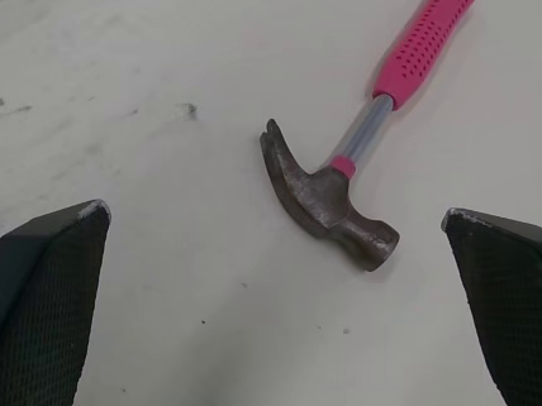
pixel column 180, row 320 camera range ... 18.7 centimeters
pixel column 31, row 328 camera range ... 6.4 centimeters
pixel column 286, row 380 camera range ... 18.9 centimeters
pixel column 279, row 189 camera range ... 20.9 centimeters
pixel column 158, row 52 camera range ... 22.5 centimeters
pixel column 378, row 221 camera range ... 20.2 centimeters
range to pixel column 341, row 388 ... 19.1 centimeters
